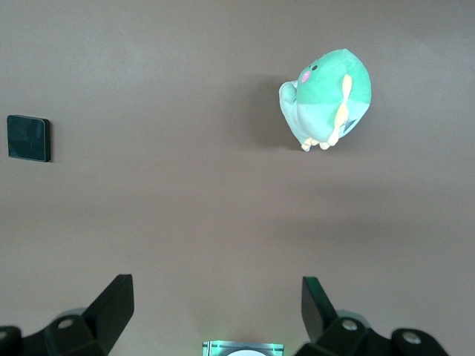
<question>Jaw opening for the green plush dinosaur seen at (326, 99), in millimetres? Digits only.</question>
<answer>110</answer>
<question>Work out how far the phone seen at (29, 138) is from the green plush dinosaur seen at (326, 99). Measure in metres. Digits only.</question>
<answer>0.557</answer>
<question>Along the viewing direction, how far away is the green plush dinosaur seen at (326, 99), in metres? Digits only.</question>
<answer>0.385</answer>
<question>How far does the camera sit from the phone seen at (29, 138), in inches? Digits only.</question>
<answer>21.9</answer>
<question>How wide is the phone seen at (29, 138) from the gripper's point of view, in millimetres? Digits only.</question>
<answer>81</answer>
